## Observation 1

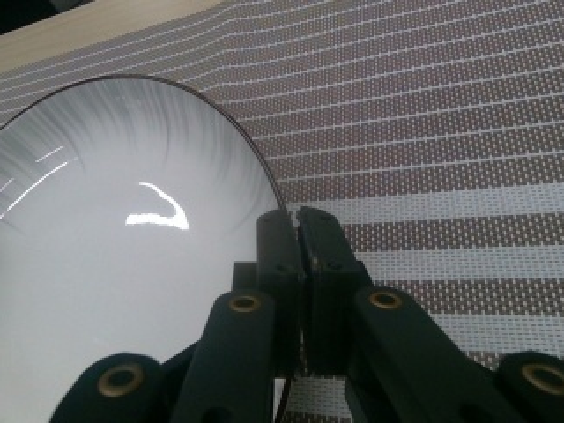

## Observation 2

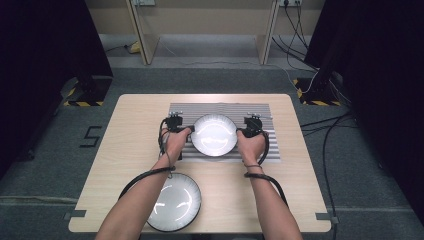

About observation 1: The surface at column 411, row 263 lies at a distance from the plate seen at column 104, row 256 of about 136mm.
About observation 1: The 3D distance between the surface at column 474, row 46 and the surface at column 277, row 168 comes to 103mm.
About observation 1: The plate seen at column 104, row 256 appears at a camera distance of 177mm.
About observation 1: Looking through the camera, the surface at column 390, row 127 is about 171mm away.
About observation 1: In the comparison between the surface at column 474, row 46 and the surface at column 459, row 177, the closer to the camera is the surface at column 459, row 177.
